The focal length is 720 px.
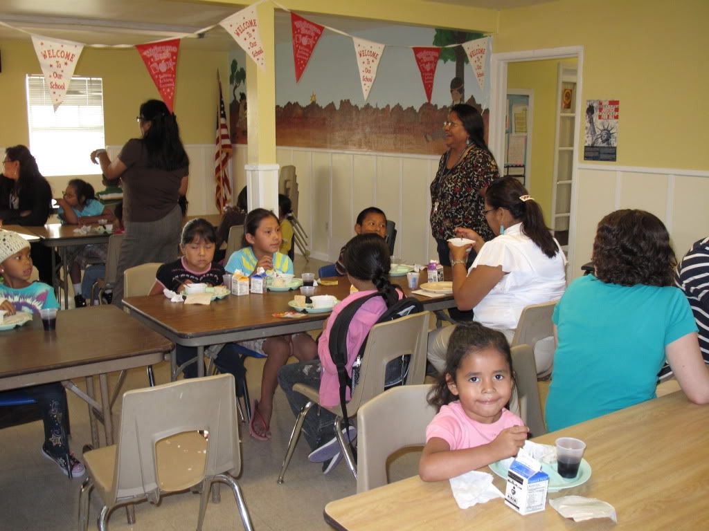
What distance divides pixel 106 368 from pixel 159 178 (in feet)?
8.52

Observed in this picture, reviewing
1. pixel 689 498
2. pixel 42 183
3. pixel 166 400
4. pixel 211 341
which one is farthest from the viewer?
pixel 42 183

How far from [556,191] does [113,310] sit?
616cm

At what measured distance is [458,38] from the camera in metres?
6.79

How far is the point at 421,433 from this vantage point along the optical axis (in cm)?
209

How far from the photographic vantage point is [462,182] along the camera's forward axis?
4762 mm

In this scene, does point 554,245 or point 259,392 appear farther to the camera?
point 259,392

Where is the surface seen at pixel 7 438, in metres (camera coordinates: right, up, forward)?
(-1.77, -0.89, 3.69)

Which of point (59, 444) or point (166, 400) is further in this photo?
point (59, 444)

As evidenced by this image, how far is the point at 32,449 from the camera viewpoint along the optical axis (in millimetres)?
3572

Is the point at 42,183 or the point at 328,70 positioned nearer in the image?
the point at 42,183

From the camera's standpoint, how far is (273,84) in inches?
212

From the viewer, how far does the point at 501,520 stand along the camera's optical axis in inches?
58.6

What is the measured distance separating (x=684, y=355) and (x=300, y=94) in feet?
24.7

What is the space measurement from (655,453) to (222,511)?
181 centimetres

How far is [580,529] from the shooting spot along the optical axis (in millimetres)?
1461

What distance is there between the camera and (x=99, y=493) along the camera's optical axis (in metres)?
2.29

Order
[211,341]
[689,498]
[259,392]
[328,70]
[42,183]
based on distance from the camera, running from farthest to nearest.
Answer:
[328,70] → [42,183] → [259,392] → [211,341] → [689,498]

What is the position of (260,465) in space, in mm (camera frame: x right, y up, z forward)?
(-441, -941, 3395)

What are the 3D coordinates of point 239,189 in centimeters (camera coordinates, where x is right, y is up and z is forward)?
(-172, 114, 1084)

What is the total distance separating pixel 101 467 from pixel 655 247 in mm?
1884

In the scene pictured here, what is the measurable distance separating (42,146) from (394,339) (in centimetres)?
835

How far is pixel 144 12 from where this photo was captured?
6.76m
